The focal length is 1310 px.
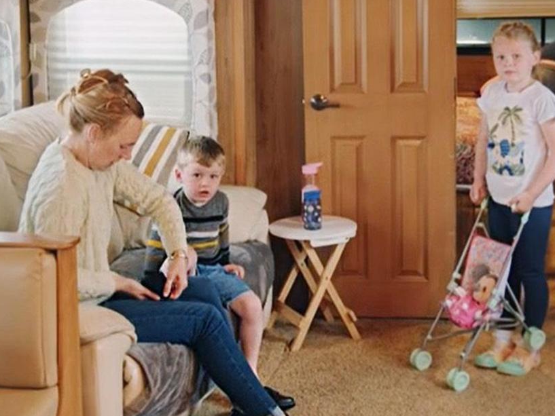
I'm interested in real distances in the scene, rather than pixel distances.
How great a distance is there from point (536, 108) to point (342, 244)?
953mm

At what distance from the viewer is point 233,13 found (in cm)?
521

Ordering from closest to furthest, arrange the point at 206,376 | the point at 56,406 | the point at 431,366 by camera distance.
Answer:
the point at 56,406
the point at 206,376
the point at 431,366

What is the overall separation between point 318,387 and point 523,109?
122cm

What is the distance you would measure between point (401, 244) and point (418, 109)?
0.56 m

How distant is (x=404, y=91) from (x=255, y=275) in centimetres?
112

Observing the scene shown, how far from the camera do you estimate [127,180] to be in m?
3.99

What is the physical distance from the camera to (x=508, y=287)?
473 cm

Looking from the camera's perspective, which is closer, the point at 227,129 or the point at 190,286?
the point at 190,286

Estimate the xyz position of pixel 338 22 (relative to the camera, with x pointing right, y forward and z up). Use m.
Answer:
(0.25, 5.27, 0.75)

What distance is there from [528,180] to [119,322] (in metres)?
1.73

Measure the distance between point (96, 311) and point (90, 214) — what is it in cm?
31

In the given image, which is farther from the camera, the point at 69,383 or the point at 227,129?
the point at 227,129

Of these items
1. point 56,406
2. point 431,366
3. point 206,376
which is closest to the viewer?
point 56,406

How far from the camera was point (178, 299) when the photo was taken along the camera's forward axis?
4.03m

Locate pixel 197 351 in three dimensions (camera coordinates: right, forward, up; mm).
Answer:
(-236, 3886, -423)

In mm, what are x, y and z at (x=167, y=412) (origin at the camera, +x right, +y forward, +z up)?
(-320, 3839, -597)

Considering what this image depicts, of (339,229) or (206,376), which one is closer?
(206,376)

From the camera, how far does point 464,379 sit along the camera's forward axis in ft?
14.9

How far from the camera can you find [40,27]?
531cm

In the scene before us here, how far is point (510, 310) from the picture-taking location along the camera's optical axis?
4744 mm

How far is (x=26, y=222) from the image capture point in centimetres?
366

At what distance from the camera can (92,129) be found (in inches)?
146
